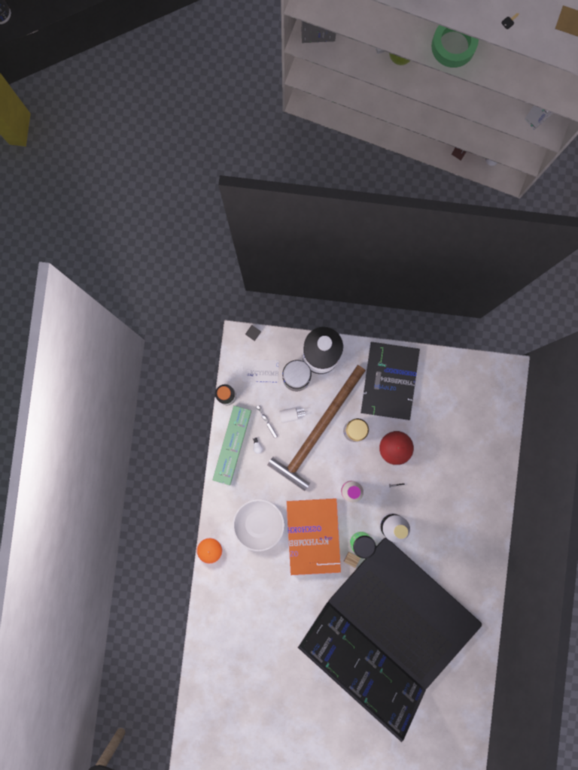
estimated depth of the bottle located at x=322, y=350 = 2.39 m
estimated depth of the can located at x=363, y=544 = 2.53 m
estimated depth of the point at x=547, y=528 = 2.31 m
estimated depth of the cube located at x=253, y=332 = 2.67 m
